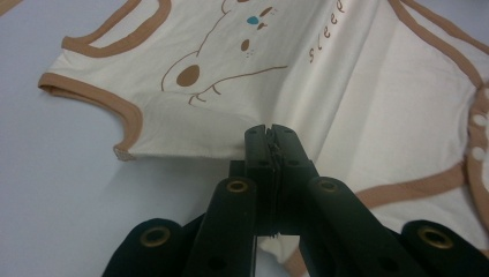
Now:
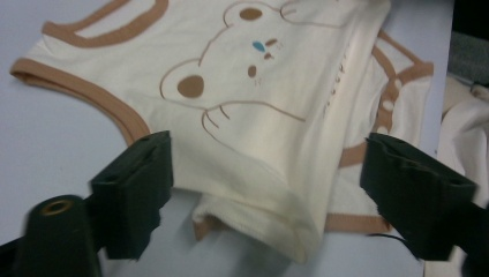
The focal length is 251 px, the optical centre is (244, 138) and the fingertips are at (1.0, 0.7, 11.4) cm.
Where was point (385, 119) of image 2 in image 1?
[479, 136]
